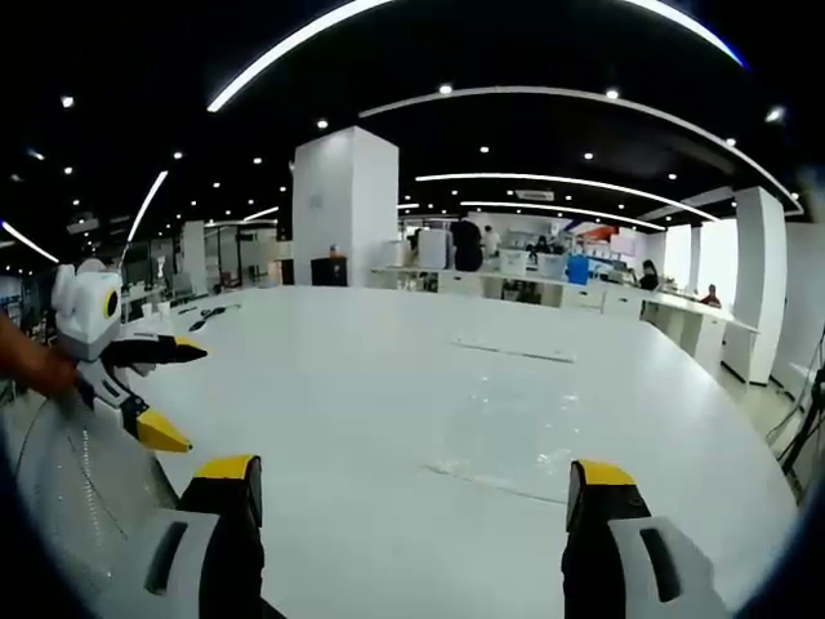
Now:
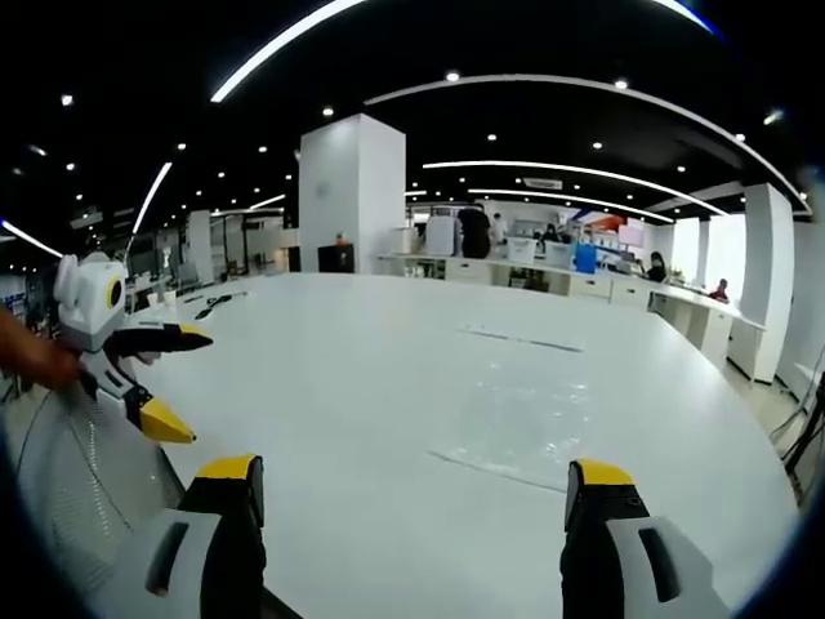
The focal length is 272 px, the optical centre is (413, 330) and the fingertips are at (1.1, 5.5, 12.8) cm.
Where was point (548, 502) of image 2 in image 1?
[542, 513]
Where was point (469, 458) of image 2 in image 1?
[461, 470]
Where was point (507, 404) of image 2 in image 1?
[498, 416]
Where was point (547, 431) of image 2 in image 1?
[538, 442]
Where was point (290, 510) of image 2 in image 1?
[286, 517]
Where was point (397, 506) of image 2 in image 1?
[391, 516]
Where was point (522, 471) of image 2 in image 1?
[514, 483]
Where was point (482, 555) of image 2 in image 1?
[476, 565]
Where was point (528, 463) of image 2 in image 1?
[520, 475]
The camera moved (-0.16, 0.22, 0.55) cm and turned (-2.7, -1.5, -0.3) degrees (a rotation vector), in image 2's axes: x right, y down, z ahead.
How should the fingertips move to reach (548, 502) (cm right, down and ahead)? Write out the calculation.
In image 1: (542, 513)
Lens distortion: too large to triangulate
Estimated depth ~ 18.6 cm
Right of the camera ~ 12.1 cm
Down from the camera ~ 15.5 cm
Offset = (right, down, depth) - fingertips = (12.1, 15.5, 18.6) - (1.1, 5.5, 12.8) = (11.0, 10.0, 5.8) cm
Would closing now pinch that exact spot? no
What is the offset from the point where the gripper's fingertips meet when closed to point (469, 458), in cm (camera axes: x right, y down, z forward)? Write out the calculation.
In image 1: (461, 470)
Lens distortion: too large to triangulate
Estimated depth ~ 25.1 cm
Right of the camera ~ 5.7 cm
Down from the camera ~ 13.1 cm
Offset = (right, down, depth) - fingertips = (5.7, 13.1, 25.1) - (1.1, 5.5, 12.8) = (4.6, 7.6, 12.3) cm
Would closing now pinch that exact spot? no
